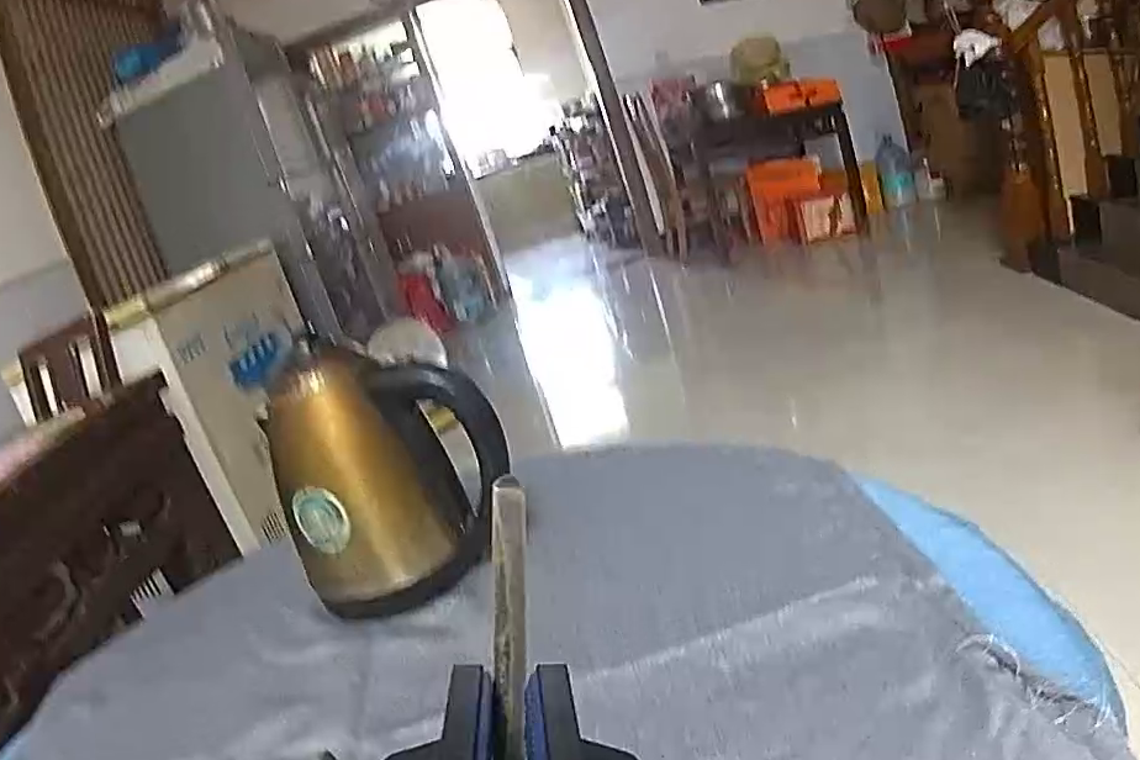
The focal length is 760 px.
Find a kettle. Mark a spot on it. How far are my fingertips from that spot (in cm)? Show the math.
Where the fingertips would meet: at (504, 696), depth ≈ 12.9 cm
Kettle: at (385, 528), depth ≈ 59.7 cm
Ahead = object depth − fingertip depth = 59.7 − 12.9 = 46.8 cm
Right of the fingertips ≈ -9.0 cm
Down from the fingertips ≈ -0.4 cm
Total distance = √(ahead² + right² + down²) = √(46.8² + (-9.0)² + (-0.4)²) = 47.7 cm
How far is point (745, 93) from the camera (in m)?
3.48
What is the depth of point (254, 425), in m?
2.17
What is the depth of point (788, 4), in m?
3.80
